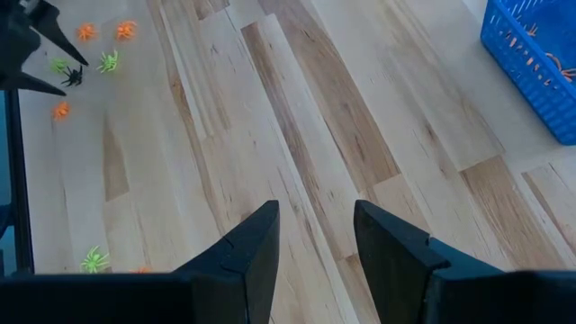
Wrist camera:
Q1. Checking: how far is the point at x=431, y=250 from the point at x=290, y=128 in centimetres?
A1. About 24.3 cm

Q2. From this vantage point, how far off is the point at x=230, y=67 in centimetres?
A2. About 33.5 cm

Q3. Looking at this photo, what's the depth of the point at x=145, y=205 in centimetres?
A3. About 31.6 cm

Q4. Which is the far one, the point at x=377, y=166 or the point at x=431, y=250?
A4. The point at x=377, y=166

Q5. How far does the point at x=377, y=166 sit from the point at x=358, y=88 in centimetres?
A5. About 8.3 cm

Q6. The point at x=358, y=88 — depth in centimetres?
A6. About 29.7 cm

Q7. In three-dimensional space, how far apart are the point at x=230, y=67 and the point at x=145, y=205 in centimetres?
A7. About 18.0 cm

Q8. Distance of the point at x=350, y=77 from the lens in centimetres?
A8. About 30.2 cm

